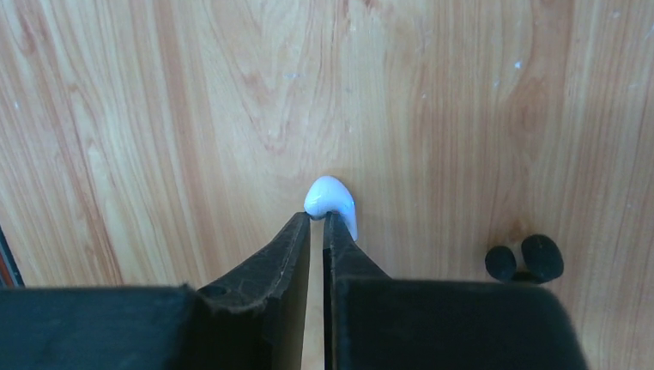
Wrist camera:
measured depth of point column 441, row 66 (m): 0.130
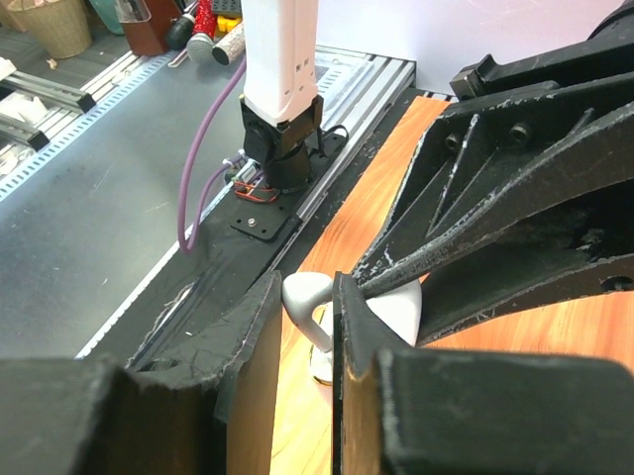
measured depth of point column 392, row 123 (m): 0.645
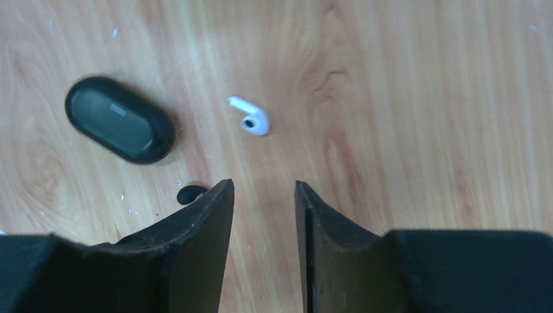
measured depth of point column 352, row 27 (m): 0.179
